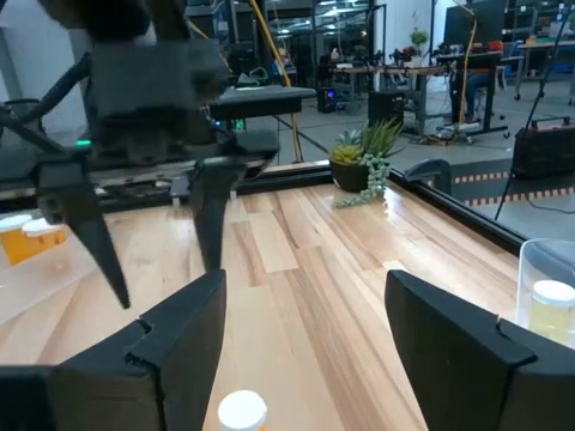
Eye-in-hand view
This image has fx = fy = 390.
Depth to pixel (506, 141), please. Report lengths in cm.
414.1 cm
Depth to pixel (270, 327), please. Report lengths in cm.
37.3 cm
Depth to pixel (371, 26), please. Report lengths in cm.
453.4 cm
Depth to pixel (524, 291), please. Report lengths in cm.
33.5 cm
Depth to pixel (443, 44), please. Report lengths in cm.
400.2 cm
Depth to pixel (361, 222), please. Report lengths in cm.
59.6 cm
